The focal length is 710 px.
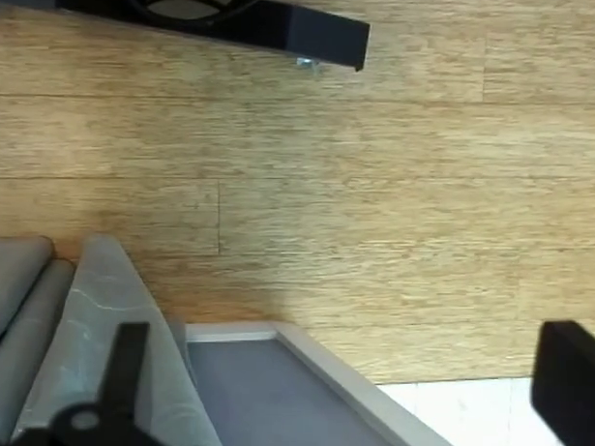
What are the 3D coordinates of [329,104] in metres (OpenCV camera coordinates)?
(0.061, -0.239, 1.478)

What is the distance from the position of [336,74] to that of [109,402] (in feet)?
4.597

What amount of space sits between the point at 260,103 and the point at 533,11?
627mm

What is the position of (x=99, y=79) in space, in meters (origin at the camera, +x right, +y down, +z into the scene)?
(-0.374, -0.270, 1.323)

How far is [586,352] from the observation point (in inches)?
5.76

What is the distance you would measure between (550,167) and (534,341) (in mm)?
385

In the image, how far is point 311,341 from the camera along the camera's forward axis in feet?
4.157

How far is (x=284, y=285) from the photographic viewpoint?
4.831 feet

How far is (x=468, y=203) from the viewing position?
5.216 feet

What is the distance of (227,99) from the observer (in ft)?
4.616

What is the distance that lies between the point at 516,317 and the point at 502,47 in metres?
0.583

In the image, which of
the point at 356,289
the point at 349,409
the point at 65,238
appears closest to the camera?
the point at 349,409

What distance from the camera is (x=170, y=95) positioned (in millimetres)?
1369

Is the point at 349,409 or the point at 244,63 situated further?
the point at 244,63

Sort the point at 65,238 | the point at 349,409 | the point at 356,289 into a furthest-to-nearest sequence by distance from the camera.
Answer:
the point at 356,289, the point at 65,238, the point at 349,409

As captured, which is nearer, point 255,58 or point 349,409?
point 349,409

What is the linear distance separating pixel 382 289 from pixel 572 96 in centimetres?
59.1

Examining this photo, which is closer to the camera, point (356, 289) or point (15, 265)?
point (15, 265)

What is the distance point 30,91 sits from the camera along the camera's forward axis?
4.210ft

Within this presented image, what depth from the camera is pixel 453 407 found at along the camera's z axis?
5.271 feet

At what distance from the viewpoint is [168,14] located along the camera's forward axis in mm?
1178

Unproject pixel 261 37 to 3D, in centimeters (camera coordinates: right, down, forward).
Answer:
(-6.5, -32.2, 126.4)

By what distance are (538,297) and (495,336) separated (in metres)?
0.130
